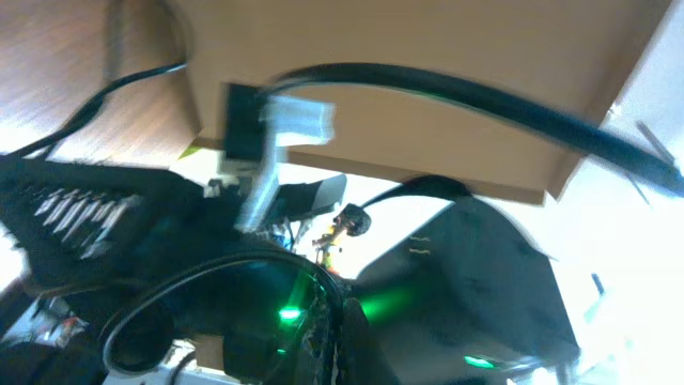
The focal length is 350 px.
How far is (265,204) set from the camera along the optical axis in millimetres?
160

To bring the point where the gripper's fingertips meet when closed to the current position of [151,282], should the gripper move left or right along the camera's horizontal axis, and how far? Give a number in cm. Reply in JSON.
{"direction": "left", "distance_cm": 7.2}

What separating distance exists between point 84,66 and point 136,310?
1.669 feet

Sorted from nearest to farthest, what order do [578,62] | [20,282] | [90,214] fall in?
[90,214]
[20,282]
[578,62]

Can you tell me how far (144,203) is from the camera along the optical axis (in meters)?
0.141

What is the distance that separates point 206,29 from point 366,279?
2.227ft

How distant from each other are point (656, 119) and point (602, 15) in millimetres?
207

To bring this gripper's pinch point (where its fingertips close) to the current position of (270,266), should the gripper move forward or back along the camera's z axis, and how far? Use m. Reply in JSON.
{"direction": "forward", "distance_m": 0.048}

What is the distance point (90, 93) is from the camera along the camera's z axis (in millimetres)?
493

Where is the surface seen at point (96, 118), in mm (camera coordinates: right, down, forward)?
(-364, -111, 509)

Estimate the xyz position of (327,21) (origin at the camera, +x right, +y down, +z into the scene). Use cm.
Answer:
(-2.6, -30.0, 60.6)

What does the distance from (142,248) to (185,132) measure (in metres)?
0.681

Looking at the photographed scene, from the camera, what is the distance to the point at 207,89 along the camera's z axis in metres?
0.742

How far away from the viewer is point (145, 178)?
0.469 ft

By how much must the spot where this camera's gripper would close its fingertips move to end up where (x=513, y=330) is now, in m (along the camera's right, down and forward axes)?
(0.051, 0.007, 0.006)

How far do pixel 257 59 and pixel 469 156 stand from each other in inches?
18.66

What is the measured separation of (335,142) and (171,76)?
1.148ft

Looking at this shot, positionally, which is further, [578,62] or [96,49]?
[578,62]

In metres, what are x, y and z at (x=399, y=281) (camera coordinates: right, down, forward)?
(0.019, 0.030, 0.119)

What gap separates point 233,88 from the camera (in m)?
0.170

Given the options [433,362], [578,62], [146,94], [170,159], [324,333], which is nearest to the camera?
[324,333]

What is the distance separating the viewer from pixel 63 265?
131 millimetres

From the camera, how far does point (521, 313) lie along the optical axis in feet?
0.352

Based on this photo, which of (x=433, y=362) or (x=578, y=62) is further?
(x=578, y=62)

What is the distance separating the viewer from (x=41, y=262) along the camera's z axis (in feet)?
0.427

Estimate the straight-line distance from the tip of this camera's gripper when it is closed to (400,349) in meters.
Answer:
0.039

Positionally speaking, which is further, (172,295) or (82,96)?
(82,96)
